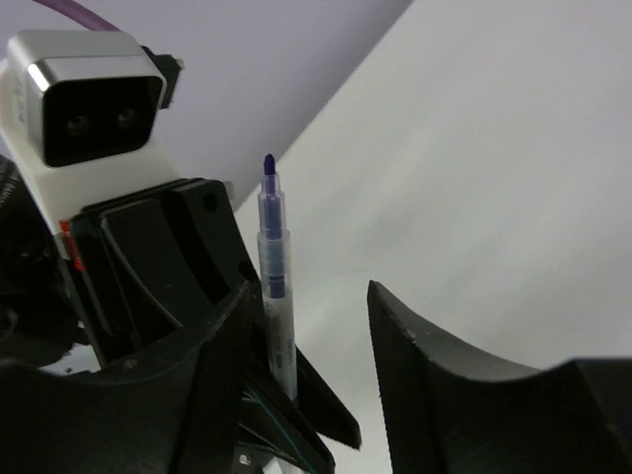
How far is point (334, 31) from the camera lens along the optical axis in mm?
625

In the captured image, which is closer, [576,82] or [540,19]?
[576,82]

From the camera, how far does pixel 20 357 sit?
0.229 meters

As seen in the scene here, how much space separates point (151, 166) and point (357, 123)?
41.4 centimetres

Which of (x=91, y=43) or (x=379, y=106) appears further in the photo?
(x=379, y=106)

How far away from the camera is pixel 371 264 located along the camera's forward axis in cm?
42.2

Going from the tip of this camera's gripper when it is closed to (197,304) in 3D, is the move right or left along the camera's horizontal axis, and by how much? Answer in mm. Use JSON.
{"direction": "left", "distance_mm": 42}

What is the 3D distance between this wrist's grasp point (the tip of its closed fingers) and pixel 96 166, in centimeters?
9.8

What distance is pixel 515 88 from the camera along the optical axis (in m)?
0.408

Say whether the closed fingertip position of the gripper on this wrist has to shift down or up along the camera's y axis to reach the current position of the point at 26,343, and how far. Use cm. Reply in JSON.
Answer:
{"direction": "down", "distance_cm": 4.0}

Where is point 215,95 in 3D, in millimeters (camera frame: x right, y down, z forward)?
(-151, -218, 588)

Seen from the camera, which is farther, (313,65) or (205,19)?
(313,65)

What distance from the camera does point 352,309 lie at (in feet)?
1.350

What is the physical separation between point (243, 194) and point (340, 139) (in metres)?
0.228

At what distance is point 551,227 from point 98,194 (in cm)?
33.5

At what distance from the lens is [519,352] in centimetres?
29.9

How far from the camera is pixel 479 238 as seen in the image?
36.0cm

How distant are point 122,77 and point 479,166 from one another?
35.2cm

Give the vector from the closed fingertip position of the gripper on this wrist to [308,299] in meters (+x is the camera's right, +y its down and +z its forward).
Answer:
(-0.005, 0.052, 0.306)

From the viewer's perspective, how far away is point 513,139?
38.3 centimetres

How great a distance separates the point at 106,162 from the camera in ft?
0.510

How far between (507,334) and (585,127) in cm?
20.1

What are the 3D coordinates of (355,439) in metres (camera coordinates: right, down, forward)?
(0.015, 0.076, 0.145)

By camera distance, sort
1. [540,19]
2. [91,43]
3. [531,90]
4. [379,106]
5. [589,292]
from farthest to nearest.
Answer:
[379,106] → [540,19] → [531,90] → [589,292] → [91,43]

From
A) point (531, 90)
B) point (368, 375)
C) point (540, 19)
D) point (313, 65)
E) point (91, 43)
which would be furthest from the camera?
point (313, 65)

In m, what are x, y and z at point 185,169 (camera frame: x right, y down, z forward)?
(-0.210, -0.111, 0.625)

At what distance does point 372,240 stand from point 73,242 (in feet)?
1.098
